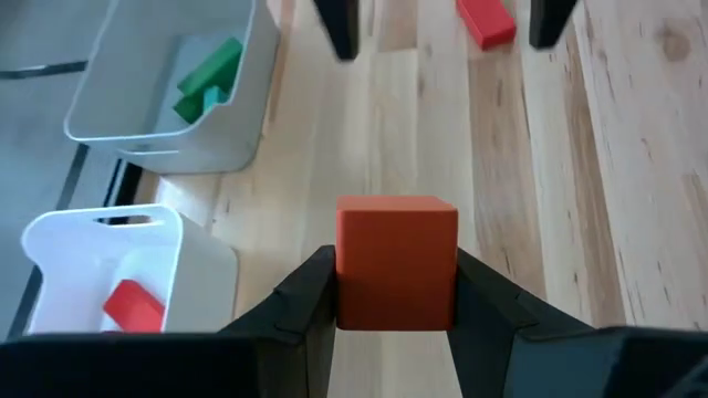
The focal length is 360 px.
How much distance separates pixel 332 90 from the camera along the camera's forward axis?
34.1cm

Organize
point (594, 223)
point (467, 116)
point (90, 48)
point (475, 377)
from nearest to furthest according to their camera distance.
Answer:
point (475, 377), point (594, 223), point (467, 116), point (90, 48)

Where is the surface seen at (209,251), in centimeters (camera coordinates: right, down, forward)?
(-10.4, 3.5, 25.3)

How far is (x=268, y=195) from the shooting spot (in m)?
0.316

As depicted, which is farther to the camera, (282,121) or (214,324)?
(282,121)

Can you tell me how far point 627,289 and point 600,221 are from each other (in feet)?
0.152

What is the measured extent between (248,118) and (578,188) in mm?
268

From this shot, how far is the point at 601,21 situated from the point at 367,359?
332 mm

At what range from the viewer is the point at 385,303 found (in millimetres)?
93

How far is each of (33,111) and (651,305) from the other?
2.721 metres

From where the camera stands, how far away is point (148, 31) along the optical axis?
0.370 metres

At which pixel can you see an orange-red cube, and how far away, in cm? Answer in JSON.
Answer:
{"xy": [395, 275], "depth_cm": 9.2}

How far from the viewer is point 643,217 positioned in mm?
240

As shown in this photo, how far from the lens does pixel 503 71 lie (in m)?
0.304

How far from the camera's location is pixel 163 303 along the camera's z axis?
0.299 meters

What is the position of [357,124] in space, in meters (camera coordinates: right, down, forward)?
(0.001, -0.070, 0.320)

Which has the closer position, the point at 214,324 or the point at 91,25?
the point at 214,324

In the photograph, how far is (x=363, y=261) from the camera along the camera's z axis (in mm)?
91
